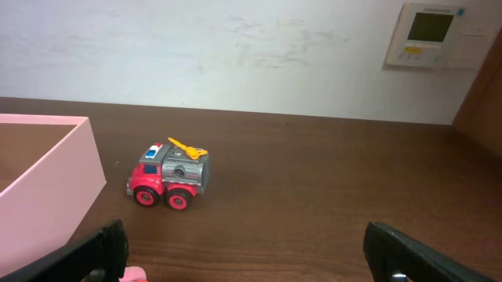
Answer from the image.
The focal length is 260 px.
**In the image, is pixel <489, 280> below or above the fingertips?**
below

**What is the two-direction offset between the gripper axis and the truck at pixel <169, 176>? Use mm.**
left: 97, then down: 98

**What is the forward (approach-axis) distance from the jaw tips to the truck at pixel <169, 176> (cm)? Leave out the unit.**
19.0

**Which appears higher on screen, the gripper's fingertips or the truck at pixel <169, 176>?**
the truck at pixel <169, 176>

